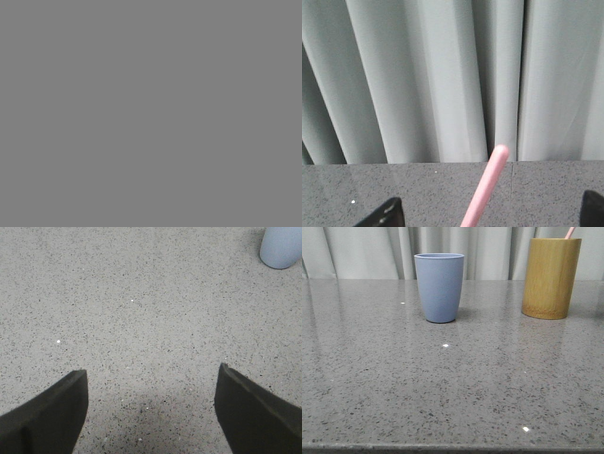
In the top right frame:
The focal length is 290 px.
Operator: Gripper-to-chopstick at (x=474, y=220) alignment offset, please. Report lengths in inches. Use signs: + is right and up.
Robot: (-0.5, -1.3)
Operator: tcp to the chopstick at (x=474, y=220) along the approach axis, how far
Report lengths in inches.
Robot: 1.6
